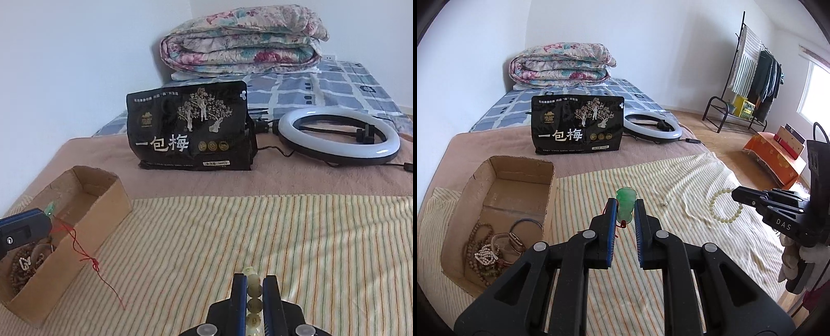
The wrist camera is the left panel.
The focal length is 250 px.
From the cardboard box seen at 99,217, how far is the spot at pixel 266,128? 0.370 m
Quick one: depth of the spot at pixel 206,69? 1.132 m
Range to the cardboard box seen at 99,217? 0.337 m
What's the camera's distance to the spot at pixel 203,104? 0.410 m
For this image, determine the depth of the spot at pixel 45,266. 0.253 m
Which is closest to the camera between the spot at pixel 376,133 and the spot at pixel 149,326? The spot at pixel 149,326
Distance from the spot at pixel 206,69 to the spot at pixel 203,104? 0.805 m
How far away from the viewer does the spot at pixel 378,302 sit? 0.184 m
